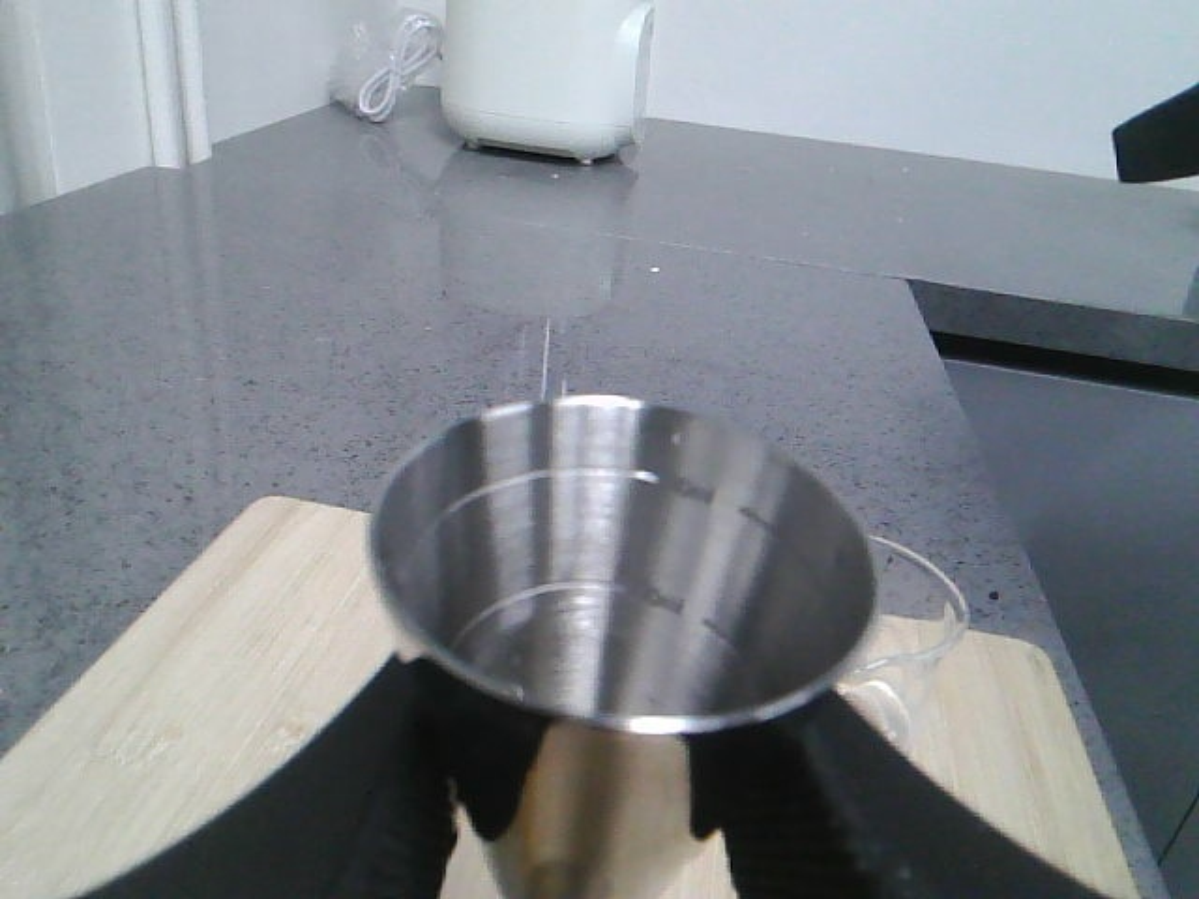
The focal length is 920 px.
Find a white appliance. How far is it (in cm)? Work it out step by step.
Location: (544, 75)
Edge pixels: (443, 81), (645, 81)
Size in pixels = 645 - 443 = 202 px
True size ≈ 20.3 cm
Distance from the camera = focal length * true size / size in pixels = 920 * 20.3 / 202 = 92.5 cm
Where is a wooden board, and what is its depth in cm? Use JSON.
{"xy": [268, 635], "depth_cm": 26.7}
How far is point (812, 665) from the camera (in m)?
0.091
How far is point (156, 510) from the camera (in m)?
0.344
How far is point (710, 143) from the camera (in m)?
1.135
